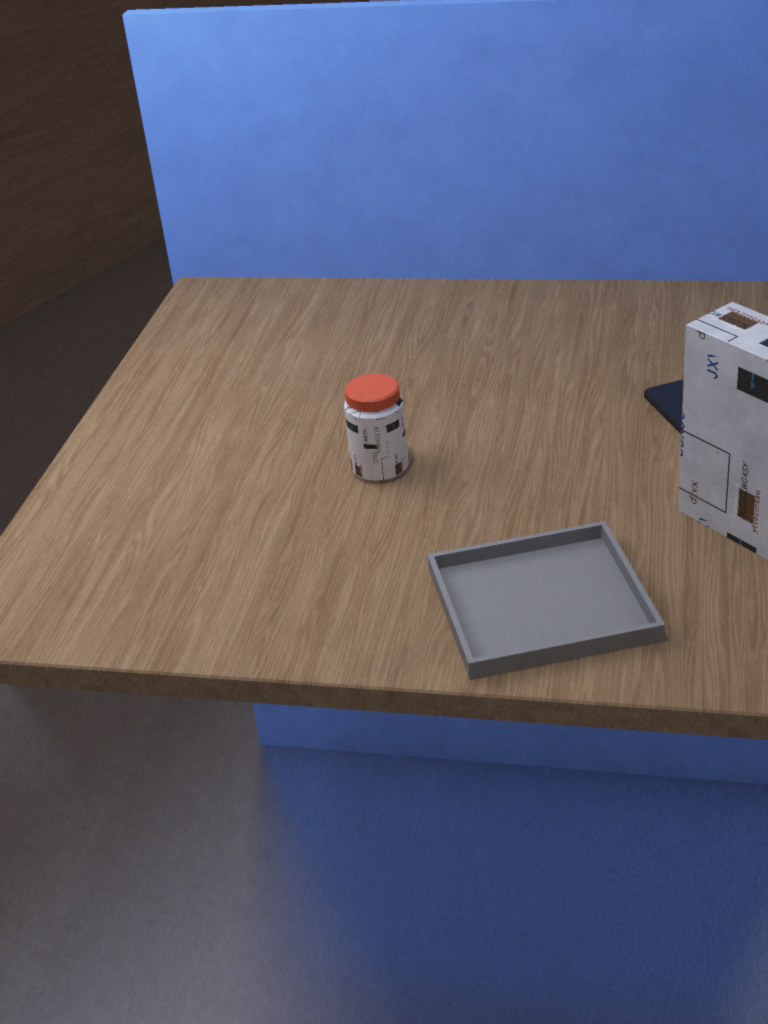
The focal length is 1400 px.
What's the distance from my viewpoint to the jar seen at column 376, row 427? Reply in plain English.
About 1.43 m.
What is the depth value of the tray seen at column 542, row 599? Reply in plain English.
Somewhere near 1.28 m.
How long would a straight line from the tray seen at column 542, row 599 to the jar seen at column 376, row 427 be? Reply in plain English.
Somewhere around 0.27 m.
